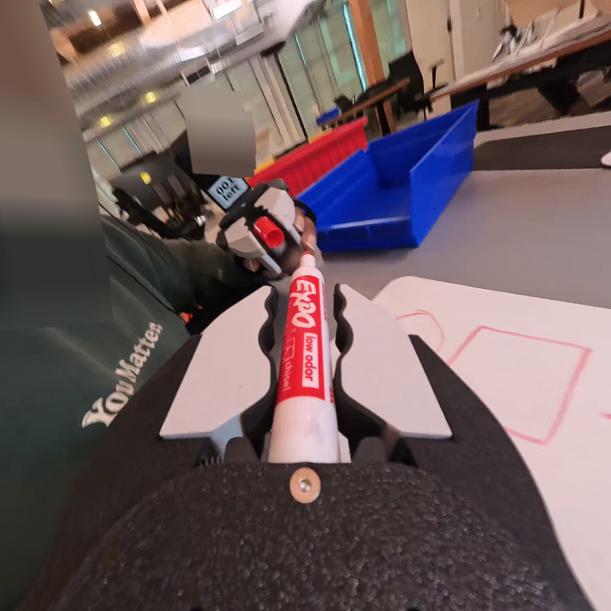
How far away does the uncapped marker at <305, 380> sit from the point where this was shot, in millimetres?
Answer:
76 millimetres
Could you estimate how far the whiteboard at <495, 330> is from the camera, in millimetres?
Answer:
210 millimetres
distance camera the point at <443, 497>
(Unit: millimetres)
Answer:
48 millimetres
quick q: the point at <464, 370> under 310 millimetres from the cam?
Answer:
yes
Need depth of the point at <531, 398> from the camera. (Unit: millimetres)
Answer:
164 millimetres
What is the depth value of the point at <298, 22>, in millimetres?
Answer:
4593 millimetres
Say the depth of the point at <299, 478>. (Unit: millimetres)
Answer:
51 millimetres
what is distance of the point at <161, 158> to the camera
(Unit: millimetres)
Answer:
4756 millimetres
